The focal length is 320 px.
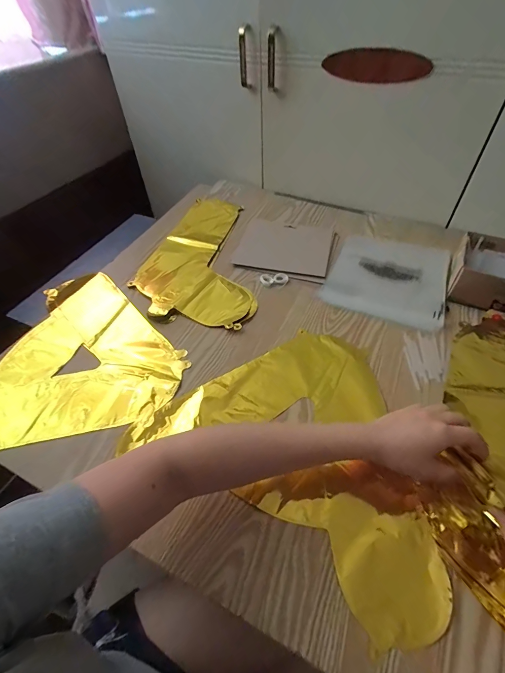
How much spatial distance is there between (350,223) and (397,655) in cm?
72.6

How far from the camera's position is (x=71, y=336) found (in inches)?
22.09

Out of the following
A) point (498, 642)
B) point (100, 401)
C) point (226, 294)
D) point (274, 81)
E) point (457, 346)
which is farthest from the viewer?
point (274, 81)

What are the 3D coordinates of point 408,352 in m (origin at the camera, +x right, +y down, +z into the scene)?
(0.244, 0.026, 0.506)

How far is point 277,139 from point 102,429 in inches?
30.13

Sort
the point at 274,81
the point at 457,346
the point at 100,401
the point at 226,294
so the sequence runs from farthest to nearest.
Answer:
the point at 274,81 → the point at 226,294 → the point at 457,346 → the point at 100,401

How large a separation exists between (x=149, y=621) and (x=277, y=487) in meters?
0.26

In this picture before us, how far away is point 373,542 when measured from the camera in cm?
34.5

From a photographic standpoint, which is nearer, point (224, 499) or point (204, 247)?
point (224, 499)

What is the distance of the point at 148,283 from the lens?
634mm

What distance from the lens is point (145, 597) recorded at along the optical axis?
448mm

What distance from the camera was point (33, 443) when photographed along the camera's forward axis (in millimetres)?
439

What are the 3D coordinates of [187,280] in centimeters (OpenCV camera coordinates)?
(-12.8, -11.0, 63.4)

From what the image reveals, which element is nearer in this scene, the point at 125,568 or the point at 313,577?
the point at 313,577

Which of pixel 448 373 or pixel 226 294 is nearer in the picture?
pixel 448 373

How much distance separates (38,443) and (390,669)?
0.47 meters

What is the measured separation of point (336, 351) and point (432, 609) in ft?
1.04

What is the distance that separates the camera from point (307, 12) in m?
0.67

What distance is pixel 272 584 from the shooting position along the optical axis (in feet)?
1.09

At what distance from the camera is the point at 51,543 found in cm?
21.8

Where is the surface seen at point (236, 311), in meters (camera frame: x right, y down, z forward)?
(-0.028, -0.045, 0.575)

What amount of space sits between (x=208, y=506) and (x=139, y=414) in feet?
0.52

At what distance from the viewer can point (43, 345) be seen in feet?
1.81
